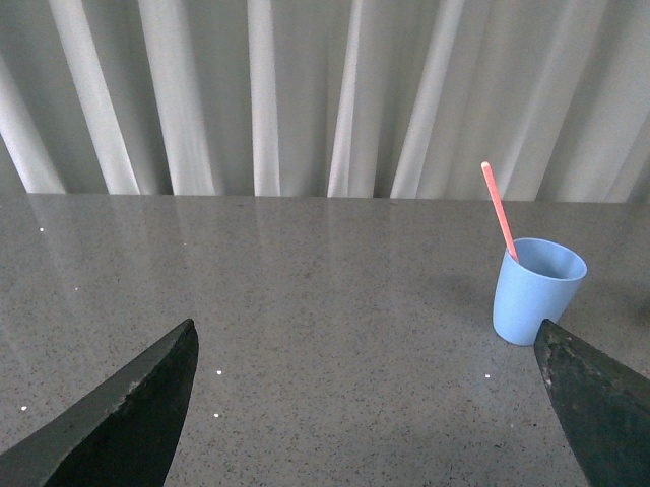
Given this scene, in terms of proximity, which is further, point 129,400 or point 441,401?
point 441,401

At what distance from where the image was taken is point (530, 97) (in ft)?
2.124

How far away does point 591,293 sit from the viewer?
0.528m

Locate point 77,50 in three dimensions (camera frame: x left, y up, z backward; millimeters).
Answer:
(367, 296, -596)

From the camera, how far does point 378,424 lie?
35.7cm

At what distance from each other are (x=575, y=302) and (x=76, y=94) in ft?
2.646

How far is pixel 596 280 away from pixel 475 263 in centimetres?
16.2

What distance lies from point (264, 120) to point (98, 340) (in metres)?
0.414

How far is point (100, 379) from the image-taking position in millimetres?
390

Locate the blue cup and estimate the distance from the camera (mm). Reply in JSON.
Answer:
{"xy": [537, 294], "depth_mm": 394}

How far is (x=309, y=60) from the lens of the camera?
2.073 feet

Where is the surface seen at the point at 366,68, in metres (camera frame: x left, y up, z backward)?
(-0.063, 0.275, -0.614)

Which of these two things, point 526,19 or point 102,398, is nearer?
point 102,398

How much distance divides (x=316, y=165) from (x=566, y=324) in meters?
0.471

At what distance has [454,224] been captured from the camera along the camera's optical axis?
679 mm

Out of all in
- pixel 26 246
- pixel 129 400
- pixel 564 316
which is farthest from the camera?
pixel 26 246

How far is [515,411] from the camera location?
1.222 ft

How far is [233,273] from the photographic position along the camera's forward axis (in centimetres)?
54.6
